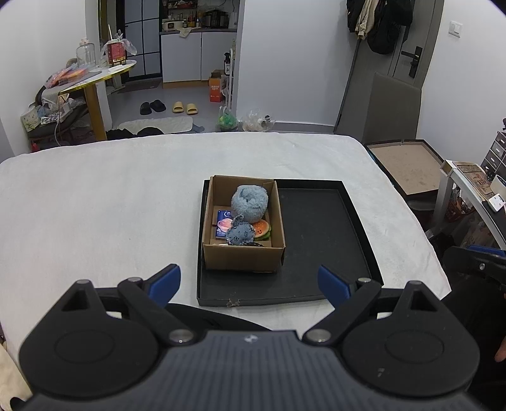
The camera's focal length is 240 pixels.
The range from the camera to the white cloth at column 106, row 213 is 57.0cm.
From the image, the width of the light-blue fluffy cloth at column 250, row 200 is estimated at 7.9cm.
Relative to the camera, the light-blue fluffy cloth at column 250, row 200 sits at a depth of 50.9cm.
